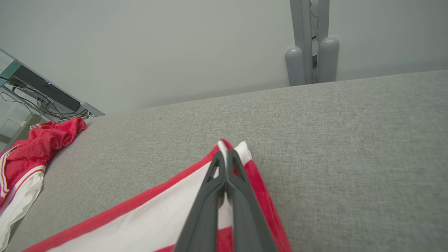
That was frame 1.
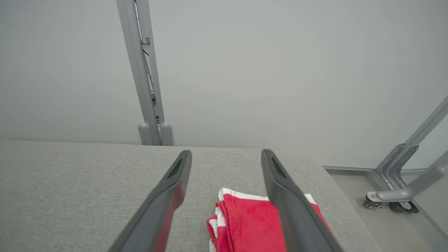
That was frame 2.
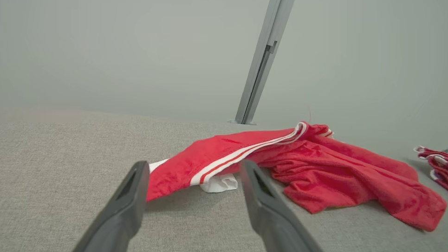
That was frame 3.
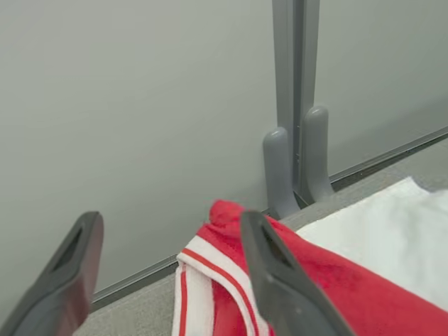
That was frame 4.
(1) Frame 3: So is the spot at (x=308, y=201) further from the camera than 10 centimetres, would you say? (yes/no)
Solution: yes
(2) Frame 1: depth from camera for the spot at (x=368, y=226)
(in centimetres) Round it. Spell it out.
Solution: nine centimetres
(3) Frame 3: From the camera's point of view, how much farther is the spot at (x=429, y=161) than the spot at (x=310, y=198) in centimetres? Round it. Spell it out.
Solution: eighteen centimetres
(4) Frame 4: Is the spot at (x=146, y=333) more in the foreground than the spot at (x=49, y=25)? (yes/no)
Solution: yes
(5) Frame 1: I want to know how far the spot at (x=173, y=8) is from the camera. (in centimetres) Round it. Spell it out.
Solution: thirty-seven centimetres
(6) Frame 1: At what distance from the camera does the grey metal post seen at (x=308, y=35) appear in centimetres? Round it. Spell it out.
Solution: thirty-six centimetres
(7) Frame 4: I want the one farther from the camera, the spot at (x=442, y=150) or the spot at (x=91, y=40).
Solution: the spot at (x=91, y=40)
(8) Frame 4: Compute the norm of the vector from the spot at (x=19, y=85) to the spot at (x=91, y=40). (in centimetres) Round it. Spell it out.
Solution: eight centimetres
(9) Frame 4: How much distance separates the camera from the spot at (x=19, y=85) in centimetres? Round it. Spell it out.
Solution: thirty-two centimetres
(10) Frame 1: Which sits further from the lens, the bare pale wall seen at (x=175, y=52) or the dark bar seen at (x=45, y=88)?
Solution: the dark bar
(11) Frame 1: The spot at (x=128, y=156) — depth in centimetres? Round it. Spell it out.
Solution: twenty-two centimetres
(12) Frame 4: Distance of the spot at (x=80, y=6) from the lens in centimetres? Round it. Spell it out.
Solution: thirty-one centimetres
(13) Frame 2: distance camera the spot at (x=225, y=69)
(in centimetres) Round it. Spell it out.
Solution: forty-nine centimetres
